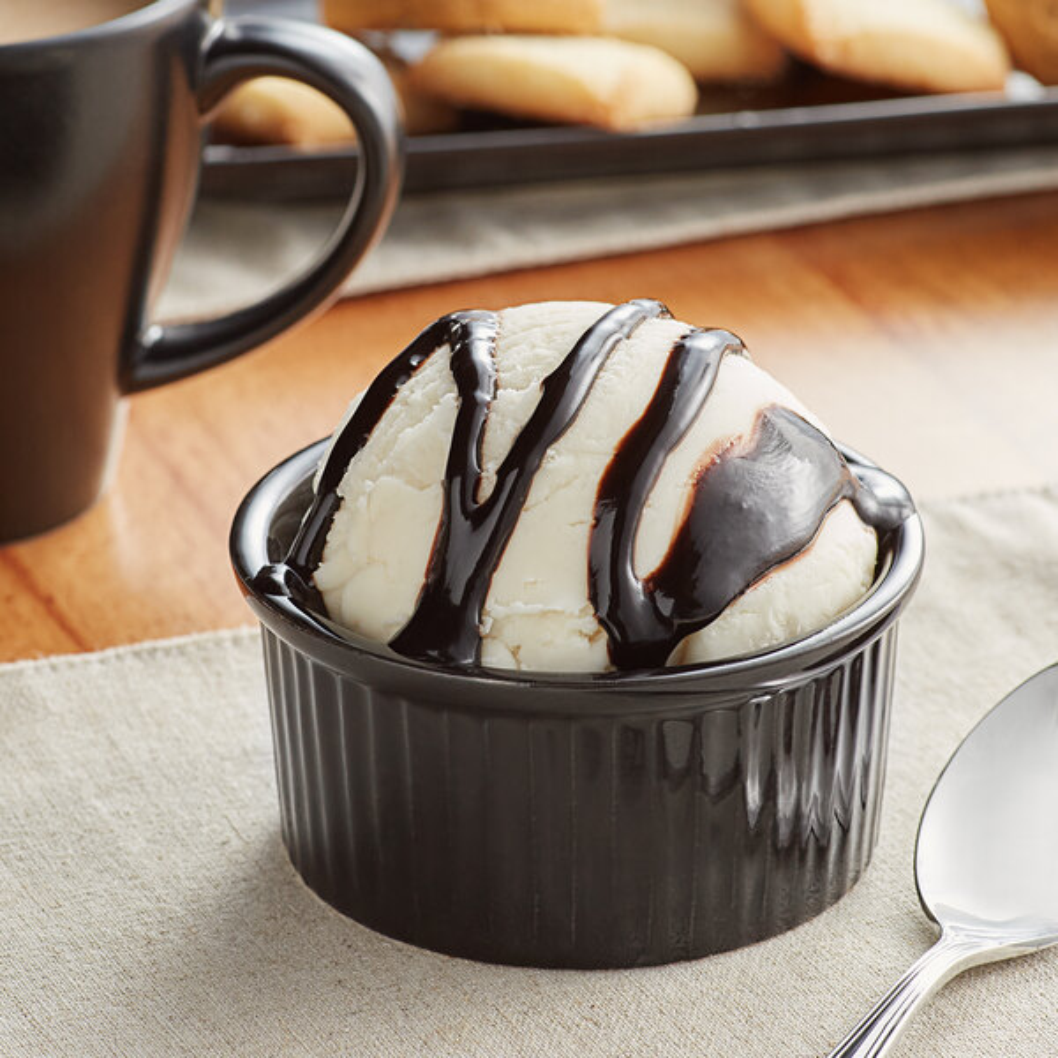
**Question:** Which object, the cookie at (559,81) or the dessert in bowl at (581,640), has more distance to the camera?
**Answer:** the cookie

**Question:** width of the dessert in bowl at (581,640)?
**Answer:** 8.3 cm

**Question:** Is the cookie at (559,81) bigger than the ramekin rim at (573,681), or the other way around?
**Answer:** the ramekin rim

